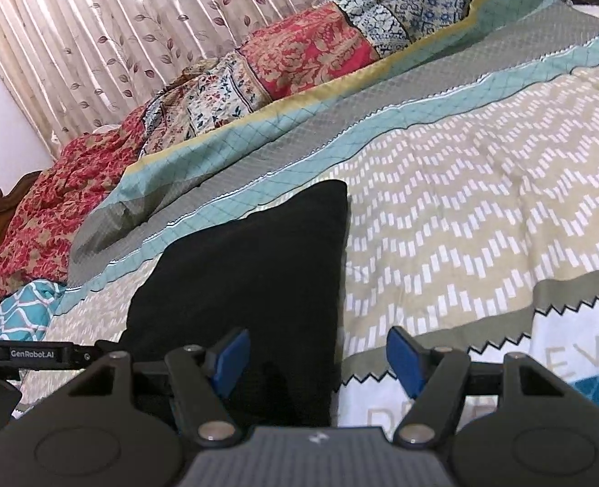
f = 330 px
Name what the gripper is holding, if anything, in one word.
Nothing

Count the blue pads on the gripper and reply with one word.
Two

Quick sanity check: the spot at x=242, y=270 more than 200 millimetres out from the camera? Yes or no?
yes

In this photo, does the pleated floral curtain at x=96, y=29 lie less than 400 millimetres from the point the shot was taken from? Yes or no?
no

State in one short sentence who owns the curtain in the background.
I can't tell from the photo who owns the curtain.

